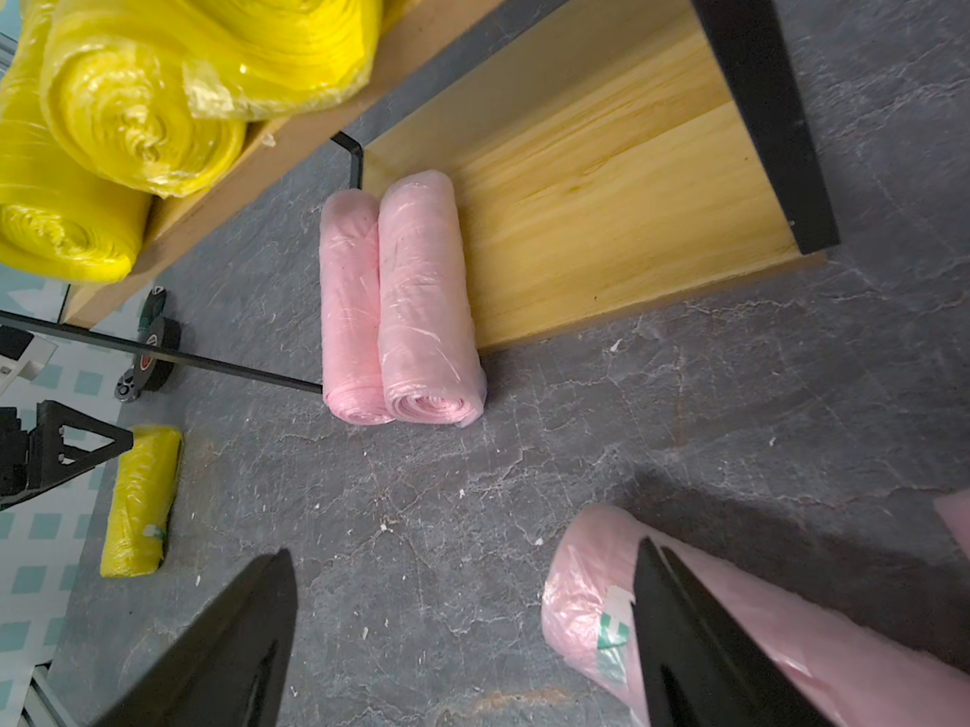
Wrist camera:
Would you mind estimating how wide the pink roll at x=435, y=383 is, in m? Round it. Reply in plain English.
Width-wise, the pink roll at x=435, y=383 comes in at 0.05 meters.
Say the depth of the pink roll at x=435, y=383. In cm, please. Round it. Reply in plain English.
Looking through the camera, the pink roll at x=435, y=383 is about 24 centimeters away.
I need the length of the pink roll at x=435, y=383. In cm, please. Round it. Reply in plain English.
Taking its longest dimension, the pink roll at x=435, y=383 measures about 14 centimeters.
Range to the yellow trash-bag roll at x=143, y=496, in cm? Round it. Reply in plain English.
The yellow trash-bag roll at x=143, y=496 lies at roughly 49 centimeters from the camera.
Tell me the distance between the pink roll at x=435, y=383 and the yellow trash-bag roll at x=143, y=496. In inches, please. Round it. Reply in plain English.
The direct distance between the pink roll at x=435, y=383 and the yellow trash-bag roll at x=143, y=496 works out to 16 inches.
